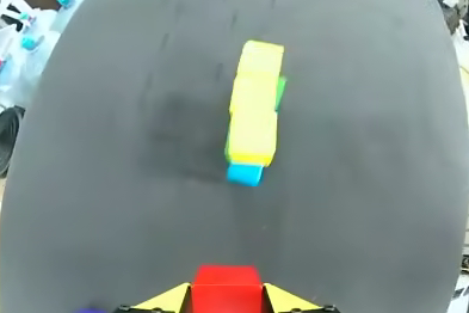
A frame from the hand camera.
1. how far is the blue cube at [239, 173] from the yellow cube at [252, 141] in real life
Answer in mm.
65 mm
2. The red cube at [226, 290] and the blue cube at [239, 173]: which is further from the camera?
the blue cube
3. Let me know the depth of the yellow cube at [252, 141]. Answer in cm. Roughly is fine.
17 cm
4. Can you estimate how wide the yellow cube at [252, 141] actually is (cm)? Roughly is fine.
3 cm
